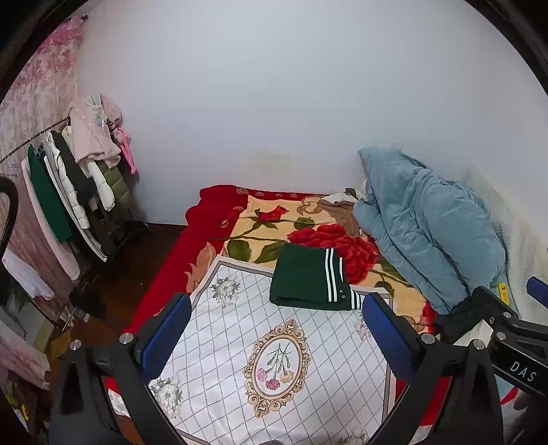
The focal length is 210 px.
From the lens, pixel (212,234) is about 1.135 metres away.
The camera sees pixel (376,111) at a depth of 1.003 metres.
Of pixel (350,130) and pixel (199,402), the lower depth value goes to pixel (199,402).
